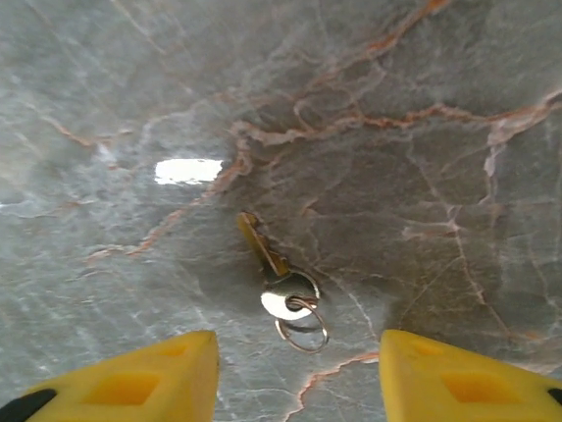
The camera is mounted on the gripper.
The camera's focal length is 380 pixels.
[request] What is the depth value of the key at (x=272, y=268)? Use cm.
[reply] 9.3 centimetres or so.
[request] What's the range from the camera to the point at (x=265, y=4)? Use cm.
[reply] Somewhere near 6.4 centimetres.
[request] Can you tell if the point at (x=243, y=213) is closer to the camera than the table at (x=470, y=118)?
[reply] No
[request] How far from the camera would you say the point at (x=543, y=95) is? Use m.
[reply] Somewhere near 0.060 metres.
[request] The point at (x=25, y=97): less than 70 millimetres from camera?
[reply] No
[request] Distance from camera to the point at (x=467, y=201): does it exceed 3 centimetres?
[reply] Yes
